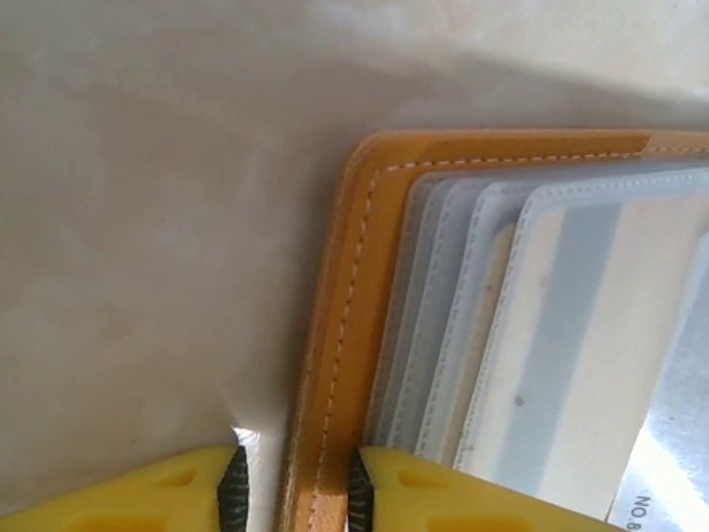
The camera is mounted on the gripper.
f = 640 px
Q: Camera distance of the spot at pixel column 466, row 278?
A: 8.1 cm
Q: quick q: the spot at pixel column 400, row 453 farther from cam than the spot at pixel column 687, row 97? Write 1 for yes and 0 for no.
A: 0
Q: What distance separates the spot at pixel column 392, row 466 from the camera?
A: 8.3 cm
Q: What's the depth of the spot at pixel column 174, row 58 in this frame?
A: 6.4 cm
